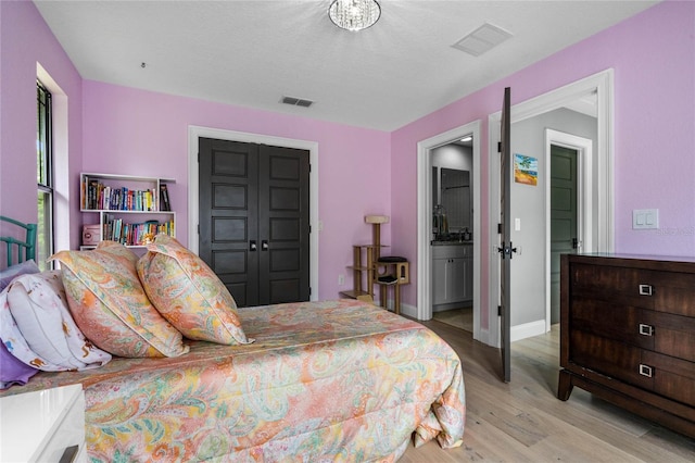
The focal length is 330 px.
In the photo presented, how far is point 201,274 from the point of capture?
4.63 feet

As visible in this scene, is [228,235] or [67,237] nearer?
[67,237]

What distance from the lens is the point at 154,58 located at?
2709 millimetres

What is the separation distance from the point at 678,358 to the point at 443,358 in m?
1.14

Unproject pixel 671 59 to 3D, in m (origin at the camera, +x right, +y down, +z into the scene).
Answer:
(1.95, -1.03, 2.00)

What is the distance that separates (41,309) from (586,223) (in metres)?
4.78

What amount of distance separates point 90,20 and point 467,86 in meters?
3.05

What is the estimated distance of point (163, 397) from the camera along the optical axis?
115cm

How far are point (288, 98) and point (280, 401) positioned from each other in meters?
3.07

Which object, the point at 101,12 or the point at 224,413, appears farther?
the point at 101,12

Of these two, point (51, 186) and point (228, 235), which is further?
point (228, 235)

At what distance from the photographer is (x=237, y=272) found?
12.4 ft

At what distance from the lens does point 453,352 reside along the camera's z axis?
66.5 inches

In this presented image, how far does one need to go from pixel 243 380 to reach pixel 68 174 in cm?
259

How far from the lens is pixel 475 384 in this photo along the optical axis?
2406 millimetres

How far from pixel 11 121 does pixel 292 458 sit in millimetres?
2194

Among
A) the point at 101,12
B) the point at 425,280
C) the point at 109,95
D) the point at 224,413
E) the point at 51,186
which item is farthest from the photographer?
the point at 425,280

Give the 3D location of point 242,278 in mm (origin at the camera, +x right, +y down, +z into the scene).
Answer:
(-1195, 539, 3805)

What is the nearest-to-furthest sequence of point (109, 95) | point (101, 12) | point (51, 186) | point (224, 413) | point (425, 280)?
point (224, 413), point (101, 12), point (51, 186), point (109, 95), point (425, 280)

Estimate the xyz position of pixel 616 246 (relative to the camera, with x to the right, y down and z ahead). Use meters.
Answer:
(1.81, 0.10, 2.25)

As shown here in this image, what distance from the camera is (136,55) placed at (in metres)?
2.68

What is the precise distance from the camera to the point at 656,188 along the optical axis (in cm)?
206

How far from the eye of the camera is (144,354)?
1302 millimetres
